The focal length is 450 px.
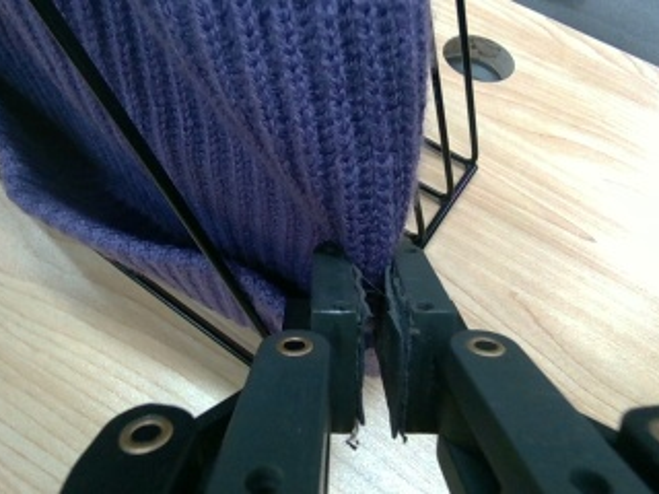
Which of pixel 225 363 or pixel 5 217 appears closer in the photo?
pixel 225 363

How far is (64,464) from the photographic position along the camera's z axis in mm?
158

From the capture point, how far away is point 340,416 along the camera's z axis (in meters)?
0.077

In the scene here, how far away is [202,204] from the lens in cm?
13.6

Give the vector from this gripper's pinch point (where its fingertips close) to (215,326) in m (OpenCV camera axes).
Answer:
(-0.056, 0.027, 0.076)

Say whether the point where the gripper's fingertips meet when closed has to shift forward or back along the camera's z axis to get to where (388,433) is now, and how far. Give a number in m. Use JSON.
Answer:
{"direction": "forward", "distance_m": 0.062}

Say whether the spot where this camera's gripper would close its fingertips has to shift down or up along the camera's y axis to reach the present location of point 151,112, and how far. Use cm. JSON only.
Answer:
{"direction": "up", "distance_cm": 4.2}

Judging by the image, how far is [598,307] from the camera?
213 mm

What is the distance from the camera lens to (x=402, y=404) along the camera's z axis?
0.081 metres

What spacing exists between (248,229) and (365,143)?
0.058 meters

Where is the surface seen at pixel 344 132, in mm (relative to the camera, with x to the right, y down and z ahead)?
(3, -21, 81)

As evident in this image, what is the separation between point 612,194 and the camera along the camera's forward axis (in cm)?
25.2

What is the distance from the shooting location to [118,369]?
0.579ft

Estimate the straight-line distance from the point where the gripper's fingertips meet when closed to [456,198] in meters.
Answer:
0.140

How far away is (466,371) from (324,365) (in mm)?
20

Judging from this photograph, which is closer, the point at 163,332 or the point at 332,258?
the point at 332,258

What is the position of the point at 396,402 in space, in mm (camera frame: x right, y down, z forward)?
(12, 29, 82)

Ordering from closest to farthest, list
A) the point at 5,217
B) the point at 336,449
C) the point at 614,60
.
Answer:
the point at 336,449 < the point at 5,217 < the point at 614,60

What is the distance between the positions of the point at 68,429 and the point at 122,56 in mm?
135

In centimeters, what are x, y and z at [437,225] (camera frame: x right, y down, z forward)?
(5.4, -1.1, 22.5)

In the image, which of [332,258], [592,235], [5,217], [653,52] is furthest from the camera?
[653,52]

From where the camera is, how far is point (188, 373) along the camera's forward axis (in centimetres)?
17.8

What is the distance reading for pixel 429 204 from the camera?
0.234m

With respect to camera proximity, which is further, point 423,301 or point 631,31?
point 631,31

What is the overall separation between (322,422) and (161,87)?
3.66 inches

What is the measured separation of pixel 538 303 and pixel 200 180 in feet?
0.546
